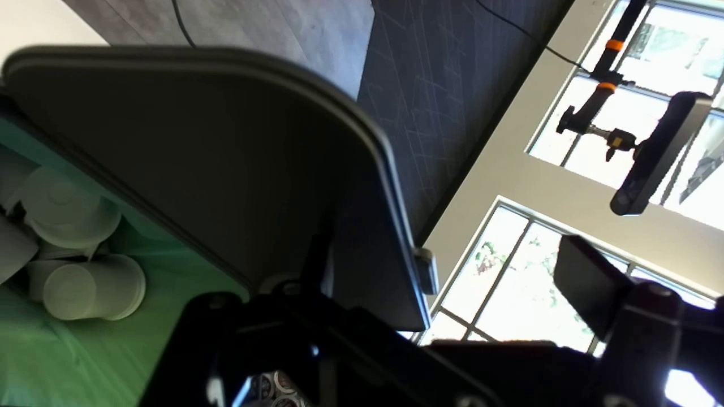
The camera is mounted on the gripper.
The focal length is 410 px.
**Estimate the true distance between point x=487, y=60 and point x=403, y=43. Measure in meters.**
1.4 m.

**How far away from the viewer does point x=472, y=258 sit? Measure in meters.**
4.2 m.

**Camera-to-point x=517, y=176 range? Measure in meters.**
4.2 m.

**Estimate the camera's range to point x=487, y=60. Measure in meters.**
3.5 m.

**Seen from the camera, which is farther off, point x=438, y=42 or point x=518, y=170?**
Point x=518, y=170.

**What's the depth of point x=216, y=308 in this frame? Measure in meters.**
0.1 m.

